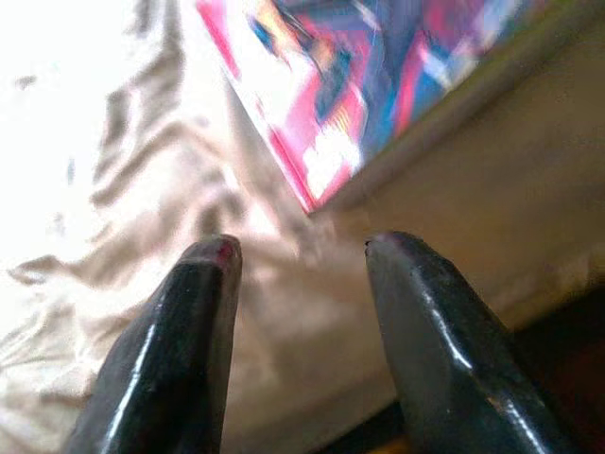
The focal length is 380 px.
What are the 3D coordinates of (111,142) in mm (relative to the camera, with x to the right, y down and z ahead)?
(-151, -64, 300)

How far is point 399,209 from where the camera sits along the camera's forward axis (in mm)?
155

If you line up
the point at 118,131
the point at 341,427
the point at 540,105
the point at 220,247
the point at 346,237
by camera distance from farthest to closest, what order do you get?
the point at 118,131
the point at 341,427
the point at 346,237
the point at 540,105
the point at 220,247

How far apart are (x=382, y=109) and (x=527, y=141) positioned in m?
0.055

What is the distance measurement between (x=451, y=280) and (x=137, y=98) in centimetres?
29.9

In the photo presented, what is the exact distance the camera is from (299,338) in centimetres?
17.9

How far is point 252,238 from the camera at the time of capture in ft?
0.600

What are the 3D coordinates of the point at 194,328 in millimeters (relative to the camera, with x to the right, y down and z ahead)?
(-17, 17, 60)

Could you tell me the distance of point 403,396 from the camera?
0.079 m

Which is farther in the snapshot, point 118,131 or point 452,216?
point 118,131

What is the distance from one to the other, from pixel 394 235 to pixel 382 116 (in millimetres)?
65

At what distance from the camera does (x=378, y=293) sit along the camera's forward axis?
97mm

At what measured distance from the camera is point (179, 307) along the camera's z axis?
6.3 cm

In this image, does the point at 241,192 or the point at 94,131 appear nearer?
the point at 241,192

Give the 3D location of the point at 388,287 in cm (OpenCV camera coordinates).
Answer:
(2.1, 1.5, 8.7)

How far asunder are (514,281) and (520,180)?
0.165ft

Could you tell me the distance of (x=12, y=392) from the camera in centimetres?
26.8

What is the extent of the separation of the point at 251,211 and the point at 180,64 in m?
0.160

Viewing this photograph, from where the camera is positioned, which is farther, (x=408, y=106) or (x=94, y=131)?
(x=94, y=131)

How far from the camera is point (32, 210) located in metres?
0.355

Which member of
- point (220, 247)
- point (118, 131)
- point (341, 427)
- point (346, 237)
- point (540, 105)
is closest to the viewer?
point (220, 247)

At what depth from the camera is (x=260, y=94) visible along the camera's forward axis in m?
0.196

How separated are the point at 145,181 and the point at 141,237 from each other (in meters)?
0.041
